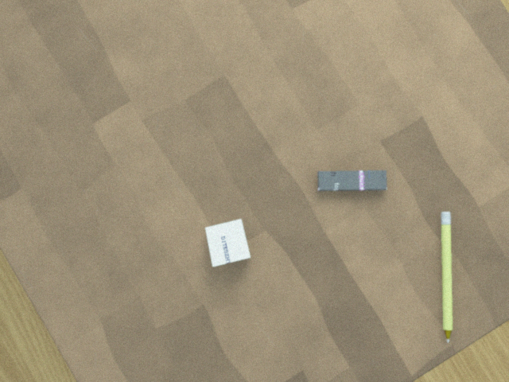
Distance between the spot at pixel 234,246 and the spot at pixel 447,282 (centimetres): 23.9
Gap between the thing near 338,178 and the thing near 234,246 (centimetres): 9.2
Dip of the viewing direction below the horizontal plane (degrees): 85
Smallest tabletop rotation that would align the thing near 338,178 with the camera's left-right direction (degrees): 1
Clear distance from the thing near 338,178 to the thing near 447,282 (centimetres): 6.7
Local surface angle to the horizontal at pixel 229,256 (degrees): 32
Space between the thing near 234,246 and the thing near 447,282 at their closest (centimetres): 21.5
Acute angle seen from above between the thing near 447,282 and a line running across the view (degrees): 89
